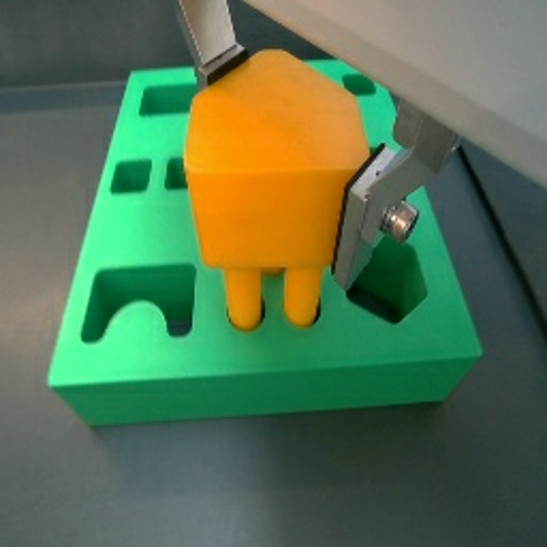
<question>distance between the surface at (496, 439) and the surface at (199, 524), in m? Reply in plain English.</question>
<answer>Straight-line distance, the surface at (496, 439) to the surface at (199, 524): 0.183 meters.</answer>
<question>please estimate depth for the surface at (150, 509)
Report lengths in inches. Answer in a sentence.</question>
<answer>Seen from the camera, the surface at (150, 509) lies at a depth of 7.4 inches.</answer>
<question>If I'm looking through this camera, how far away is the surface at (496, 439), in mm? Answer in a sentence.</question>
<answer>The distance between the lens and the surface at (496, 439) is 204 millimeters.</answer>
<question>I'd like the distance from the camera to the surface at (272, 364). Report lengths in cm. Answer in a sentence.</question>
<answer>The distance from the camera to the surface at (272, 364) is 17.5 centimeters.</answer>
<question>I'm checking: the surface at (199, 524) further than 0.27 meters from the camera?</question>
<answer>No</answer>
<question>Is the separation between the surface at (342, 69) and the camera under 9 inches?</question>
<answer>No</answer>
